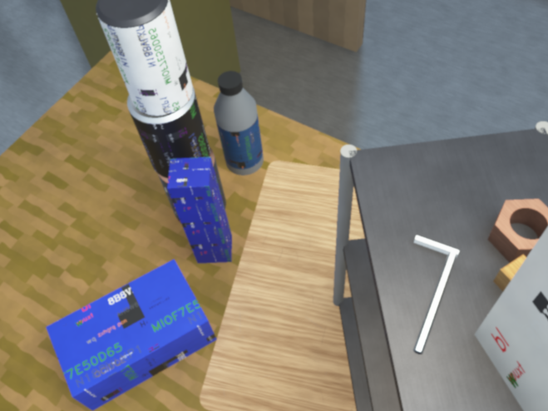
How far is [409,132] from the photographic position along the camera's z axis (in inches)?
70.99

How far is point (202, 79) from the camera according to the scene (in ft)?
5.941

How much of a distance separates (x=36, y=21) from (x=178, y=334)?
201.9 cm

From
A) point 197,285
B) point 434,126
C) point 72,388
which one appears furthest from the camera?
point 434,126

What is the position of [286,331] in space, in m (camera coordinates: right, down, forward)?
(0.015, 0.154, 0.681)

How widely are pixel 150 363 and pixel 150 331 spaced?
0.130 feet

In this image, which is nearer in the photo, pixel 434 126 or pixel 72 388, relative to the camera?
pixel 72 388

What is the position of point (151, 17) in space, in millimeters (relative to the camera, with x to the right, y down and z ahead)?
(-107, -164, 494)

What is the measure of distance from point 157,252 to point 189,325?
0.161 m

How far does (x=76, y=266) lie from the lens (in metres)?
0.753

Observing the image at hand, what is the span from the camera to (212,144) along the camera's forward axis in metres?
0.851

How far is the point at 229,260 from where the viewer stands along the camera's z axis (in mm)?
736

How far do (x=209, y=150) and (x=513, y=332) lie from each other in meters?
0.457

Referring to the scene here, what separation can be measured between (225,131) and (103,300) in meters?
0.264

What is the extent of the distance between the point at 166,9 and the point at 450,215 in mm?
304

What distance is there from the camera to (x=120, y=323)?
63.3 centimetres

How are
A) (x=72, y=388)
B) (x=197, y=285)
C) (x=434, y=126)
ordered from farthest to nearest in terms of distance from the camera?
(x=434, y=126) > (x=197, y=285) > (x=72, y=388)

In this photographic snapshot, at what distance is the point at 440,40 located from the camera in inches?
79.54

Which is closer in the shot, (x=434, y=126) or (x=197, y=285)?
(x=197, y=285)

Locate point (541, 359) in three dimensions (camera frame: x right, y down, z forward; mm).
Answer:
(139, 79, 289)

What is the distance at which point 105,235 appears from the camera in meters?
0.776

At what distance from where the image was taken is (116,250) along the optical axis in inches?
29.99
